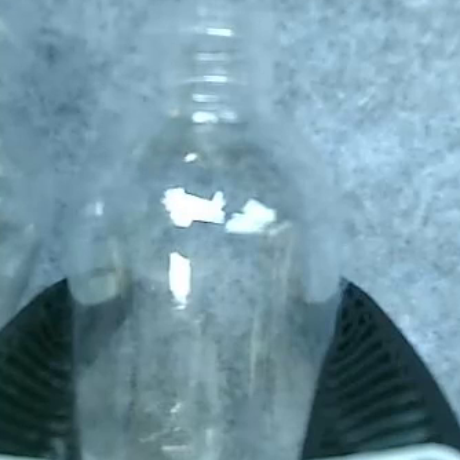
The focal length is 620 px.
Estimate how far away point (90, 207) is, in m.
0.108
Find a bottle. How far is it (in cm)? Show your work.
Pixel: (204, 281)
Opposite edges: (77, 245), (320, 245)
Size in the image = 320 - 77 = 243 px
True size ≈ 4.3 cm
Depth = focal length * true size / size in the image = 620 * 4.3 / 243 = 11.0 cm
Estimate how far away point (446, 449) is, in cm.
7.7
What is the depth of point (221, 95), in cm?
10.0
